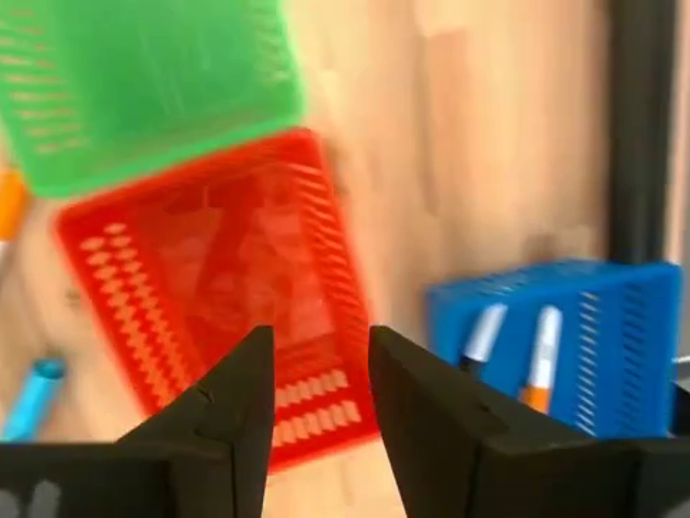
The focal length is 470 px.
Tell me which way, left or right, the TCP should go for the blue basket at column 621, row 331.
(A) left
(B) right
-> B
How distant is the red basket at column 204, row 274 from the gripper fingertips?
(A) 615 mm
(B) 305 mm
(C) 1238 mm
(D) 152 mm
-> D
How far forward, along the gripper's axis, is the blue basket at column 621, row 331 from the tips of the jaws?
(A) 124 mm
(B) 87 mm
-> A
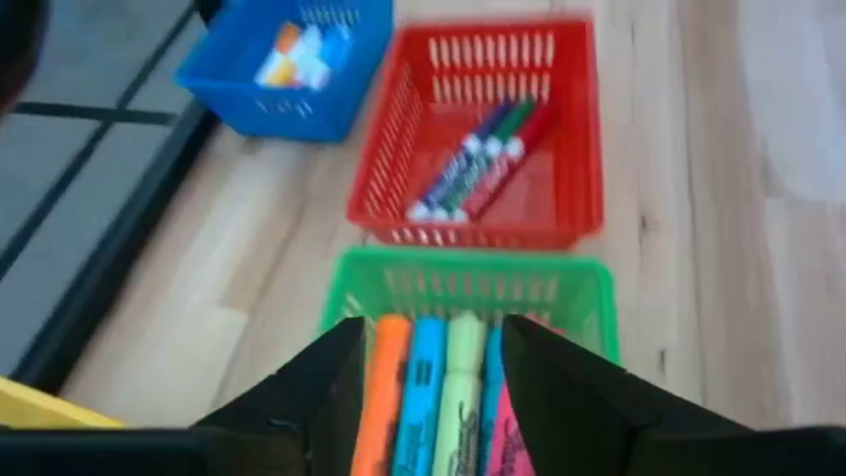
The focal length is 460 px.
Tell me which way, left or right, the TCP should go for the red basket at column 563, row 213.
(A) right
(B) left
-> A
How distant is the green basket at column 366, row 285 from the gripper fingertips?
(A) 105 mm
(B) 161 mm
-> A
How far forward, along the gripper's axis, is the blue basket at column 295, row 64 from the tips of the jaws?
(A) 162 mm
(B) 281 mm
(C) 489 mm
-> B
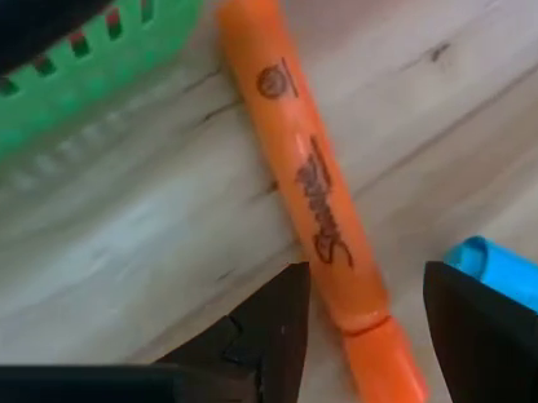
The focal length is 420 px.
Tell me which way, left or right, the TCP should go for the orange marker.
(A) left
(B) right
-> A
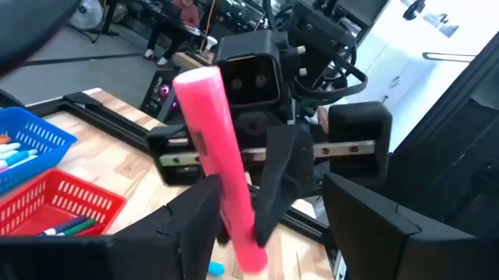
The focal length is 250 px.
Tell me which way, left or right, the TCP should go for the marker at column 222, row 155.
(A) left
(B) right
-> A
